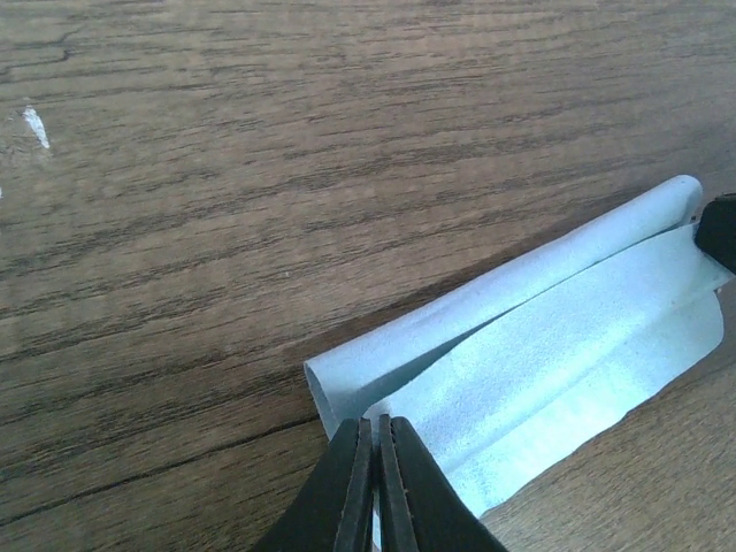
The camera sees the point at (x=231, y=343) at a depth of 0.11 meters.
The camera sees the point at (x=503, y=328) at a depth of 0.12 meters.
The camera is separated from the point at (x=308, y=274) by 0.12 meters.
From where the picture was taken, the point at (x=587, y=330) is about 0.12 meters away.
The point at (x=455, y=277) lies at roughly 0.13 meters from the camera.
